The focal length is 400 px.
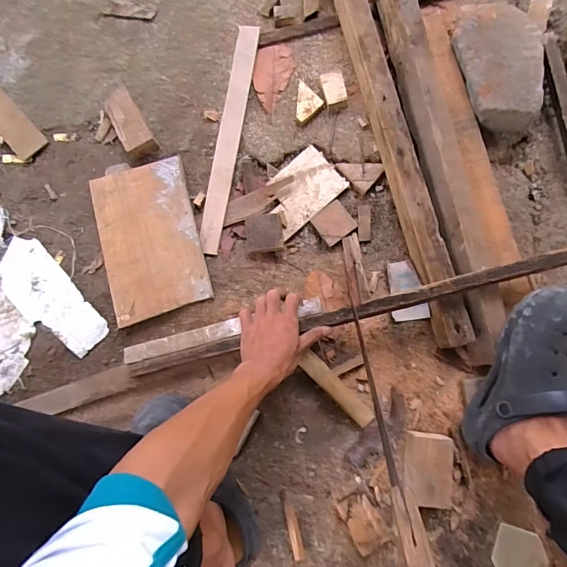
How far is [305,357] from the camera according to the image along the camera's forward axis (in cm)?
59.8

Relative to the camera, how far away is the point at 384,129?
25.81 inches

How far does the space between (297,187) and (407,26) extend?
1.015ft

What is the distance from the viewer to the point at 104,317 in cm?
70.8

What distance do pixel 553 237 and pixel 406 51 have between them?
39.6 centimetres

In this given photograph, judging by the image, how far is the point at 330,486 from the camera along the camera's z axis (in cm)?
63.5

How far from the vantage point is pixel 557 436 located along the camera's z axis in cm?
48.7

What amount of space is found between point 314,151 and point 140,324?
0.43 m

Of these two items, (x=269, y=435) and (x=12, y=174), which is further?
(x=12, y=174)

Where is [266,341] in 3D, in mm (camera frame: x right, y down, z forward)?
(-23, 77, 539)

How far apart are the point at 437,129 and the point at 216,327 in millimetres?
460

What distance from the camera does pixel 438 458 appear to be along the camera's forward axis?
587mm

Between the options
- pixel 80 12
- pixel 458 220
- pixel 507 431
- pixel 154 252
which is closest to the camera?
pixel 507 431

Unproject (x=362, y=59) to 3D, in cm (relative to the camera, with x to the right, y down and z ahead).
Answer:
(13.2, -37.5, 67.5)

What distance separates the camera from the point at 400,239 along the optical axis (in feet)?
2.28

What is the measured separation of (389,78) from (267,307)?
1.402 ft

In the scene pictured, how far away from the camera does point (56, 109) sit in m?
0.77

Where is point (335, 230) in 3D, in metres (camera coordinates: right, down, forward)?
(0.089, -0.092, 0.694)

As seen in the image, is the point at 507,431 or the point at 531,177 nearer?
the point at 507,431

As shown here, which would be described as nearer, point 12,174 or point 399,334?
point 399,334

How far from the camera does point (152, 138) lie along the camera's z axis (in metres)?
0.71

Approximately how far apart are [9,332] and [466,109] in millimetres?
864

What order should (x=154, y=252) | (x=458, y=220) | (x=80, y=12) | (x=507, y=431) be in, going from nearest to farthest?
(x=507, y=431)
(x=458, y=220)
(x=154, y=252)
(x=80, y=12)
